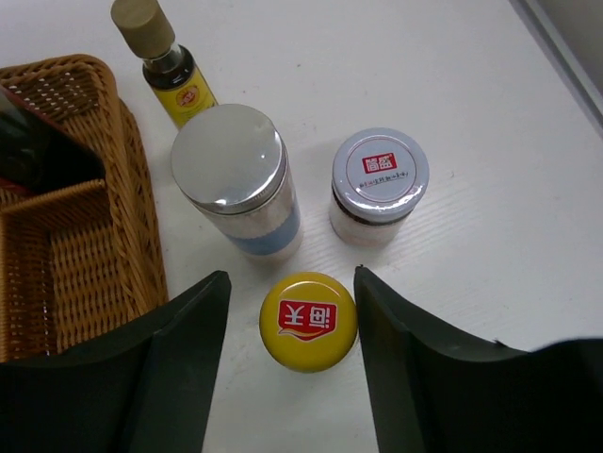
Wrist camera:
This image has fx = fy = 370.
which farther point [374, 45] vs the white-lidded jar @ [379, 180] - Point [374, 45].
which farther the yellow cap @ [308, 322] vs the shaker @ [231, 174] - The shaker.
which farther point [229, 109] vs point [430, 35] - Point [430, 35].
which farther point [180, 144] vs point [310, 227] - Point [310, 227].
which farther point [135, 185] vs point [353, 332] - Point [135, 185].
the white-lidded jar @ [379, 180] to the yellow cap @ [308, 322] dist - 13.6 cm.
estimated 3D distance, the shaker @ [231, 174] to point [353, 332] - 10.0 cm.
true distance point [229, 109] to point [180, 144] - 3.1 cm.
